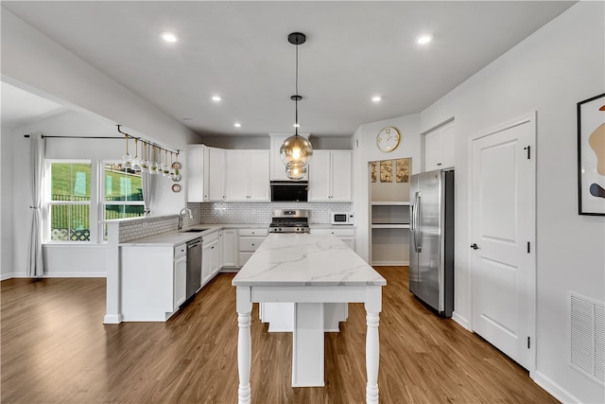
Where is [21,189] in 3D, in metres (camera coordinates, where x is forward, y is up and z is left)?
(5.00, 0.22, 4.95)

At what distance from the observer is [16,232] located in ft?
16.3

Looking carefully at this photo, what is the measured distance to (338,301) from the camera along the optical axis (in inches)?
69.4

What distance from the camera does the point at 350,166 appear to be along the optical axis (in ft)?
18.7

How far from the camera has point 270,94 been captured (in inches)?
140

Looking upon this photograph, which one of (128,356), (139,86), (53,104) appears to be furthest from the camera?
(53,104)

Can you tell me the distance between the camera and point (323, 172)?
5.72 metres

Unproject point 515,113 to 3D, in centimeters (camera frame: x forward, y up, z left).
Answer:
(243, 76, -182)

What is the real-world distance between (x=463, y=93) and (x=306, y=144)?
1.97 meters

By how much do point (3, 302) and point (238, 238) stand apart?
330cm

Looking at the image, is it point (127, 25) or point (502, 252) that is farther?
point (502, 252)

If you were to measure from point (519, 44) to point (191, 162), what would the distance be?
4899 mm

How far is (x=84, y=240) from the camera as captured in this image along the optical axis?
5164 millimetres

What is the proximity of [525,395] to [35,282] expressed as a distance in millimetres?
6603

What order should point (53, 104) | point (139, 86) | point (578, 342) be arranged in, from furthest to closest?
point (53, 104)
point (139, 86)
point (578, 342)

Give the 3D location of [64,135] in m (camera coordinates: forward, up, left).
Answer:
(5.06, 1.18, 4.24)

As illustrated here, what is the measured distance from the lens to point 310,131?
555cm

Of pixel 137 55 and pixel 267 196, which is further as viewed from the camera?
pixel 267 196

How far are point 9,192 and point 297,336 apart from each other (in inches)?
234

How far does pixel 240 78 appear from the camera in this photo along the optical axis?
3.09m

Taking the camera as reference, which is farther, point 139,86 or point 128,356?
point 139,86

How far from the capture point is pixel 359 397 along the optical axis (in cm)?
197

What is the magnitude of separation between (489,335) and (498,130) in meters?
1.96
